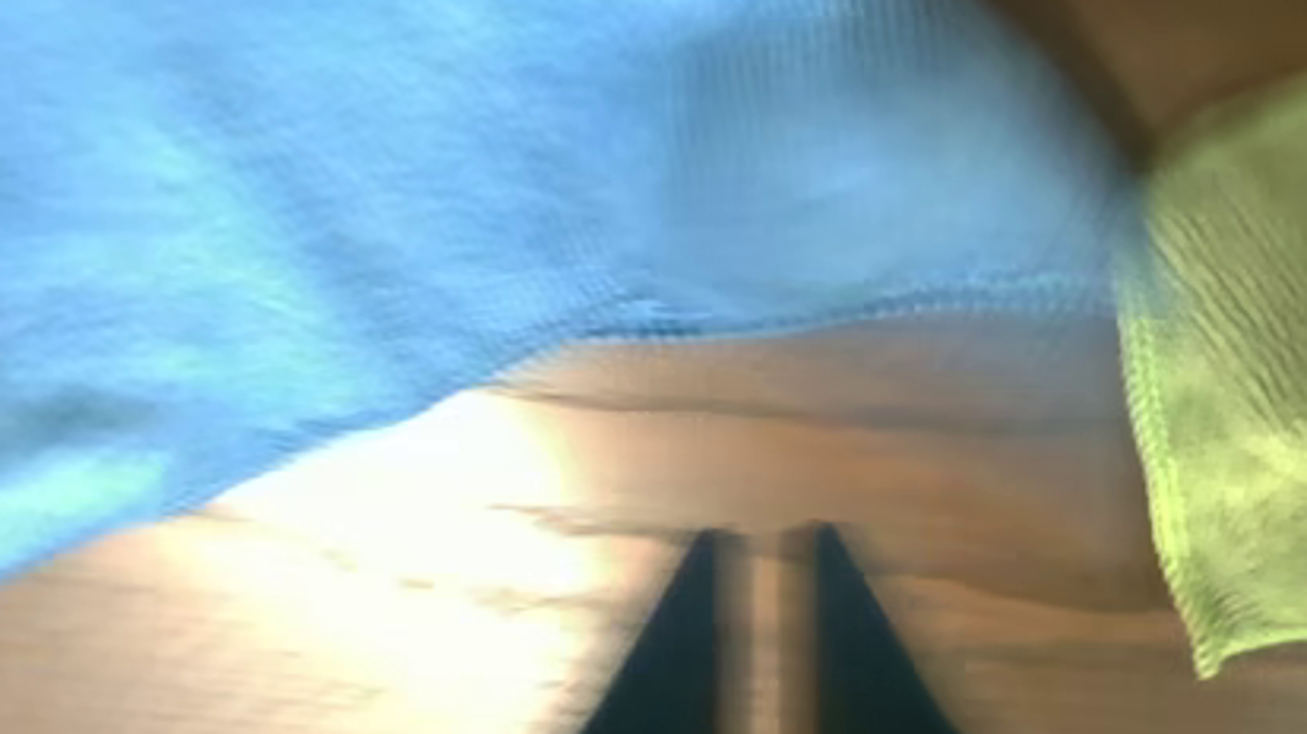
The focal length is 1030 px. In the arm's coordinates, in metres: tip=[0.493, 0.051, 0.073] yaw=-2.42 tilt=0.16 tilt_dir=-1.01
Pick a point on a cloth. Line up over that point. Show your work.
Cloth: at (337, 68)
Where the gripper would land: (743, 311)
Offset right in the picture ≈ -0.060 m
Offset up in the picture ≈ 0.041 m
Picture right, in the arm's axes = (cos(yaw), sin(yaw)) = (cos(-2.42), sin(-2.42)) = (-0.751, -0.661)
Picture up, in the arm's axes = (-sin(yaw), cos(yaw)) = (0.661, -0.751)
Move = offset right · picture right + offset up · picture up = -0.060 · (-0.751, -0.661) + 0.041 · (0.661, -0.751) = (0.072, 0.009) m
Goal = tip + move = (0.493, 0.051) + (0.072, 0.009) = (0.565, 0.060) m
Length of the move = √(0.072² + 0.009²) = 0.073 m
Already lined up (within 0.02 m)? 0.073 ≥ 0.02, so no
